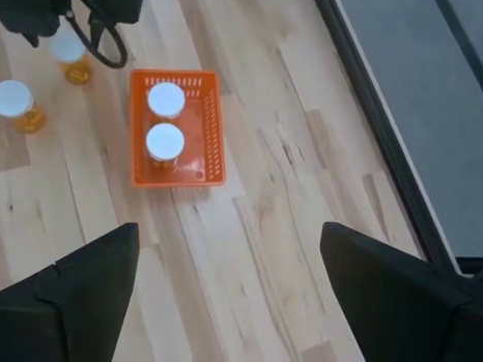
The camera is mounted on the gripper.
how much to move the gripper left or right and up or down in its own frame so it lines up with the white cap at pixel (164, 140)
Left 5.2 cm; down 4.3 cm.
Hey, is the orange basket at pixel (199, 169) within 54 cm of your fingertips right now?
Yes.
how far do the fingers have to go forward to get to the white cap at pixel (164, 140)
29.0 cm.
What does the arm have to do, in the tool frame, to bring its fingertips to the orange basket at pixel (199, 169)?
Left 1.1 cm; down 9.7 cm; forward 34.1 cm.
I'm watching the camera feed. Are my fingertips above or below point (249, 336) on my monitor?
Above.
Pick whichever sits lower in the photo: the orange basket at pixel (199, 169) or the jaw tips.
The jaw tips.
